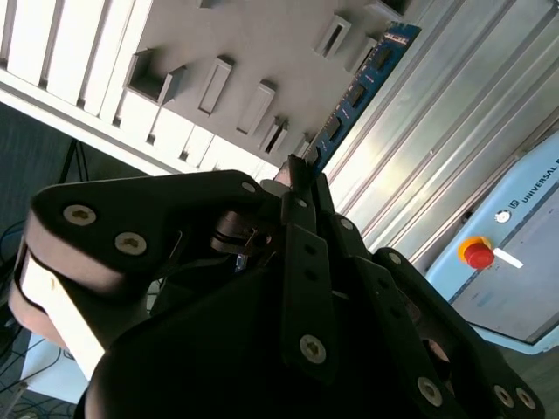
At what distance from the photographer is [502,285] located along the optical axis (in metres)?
0.43

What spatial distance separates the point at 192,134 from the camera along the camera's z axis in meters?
0.38

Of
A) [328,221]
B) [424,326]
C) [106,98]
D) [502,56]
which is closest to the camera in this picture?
[424,326]

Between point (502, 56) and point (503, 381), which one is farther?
point (502, 56)

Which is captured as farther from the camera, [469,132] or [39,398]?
[39,398]

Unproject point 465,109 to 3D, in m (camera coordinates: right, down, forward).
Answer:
(0.194, -0.101, 0.357)

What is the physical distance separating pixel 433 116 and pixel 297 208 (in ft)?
0.99

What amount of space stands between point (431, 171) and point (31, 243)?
0.40 meters

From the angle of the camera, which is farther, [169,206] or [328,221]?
[328,221]

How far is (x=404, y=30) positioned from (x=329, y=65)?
21.3 cm

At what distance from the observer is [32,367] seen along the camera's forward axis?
1714mm

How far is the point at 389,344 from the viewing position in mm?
76

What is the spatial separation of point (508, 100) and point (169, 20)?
34.5 centimetres

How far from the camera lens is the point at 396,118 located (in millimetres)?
363

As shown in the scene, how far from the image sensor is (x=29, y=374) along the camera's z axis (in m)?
1.73

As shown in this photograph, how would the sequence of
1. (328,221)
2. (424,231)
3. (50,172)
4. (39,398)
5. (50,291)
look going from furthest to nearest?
1. (39,398)
2. (50,172)
3. (424,231)
4. (328,221)
5. (50,291)

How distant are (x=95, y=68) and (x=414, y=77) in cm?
32.2

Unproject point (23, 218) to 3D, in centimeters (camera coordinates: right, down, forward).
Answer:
(-106.3, 4.9, 142.5)

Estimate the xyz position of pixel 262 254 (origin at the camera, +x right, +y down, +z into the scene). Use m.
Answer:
(-0.005, 0.015, 0.111)

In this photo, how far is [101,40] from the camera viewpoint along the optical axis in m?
0.33

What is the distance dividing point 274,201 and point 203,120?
0.873 ft

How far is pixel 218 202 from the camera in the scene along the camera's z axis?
10.4 cm

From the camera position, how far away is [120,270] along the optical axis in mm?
69
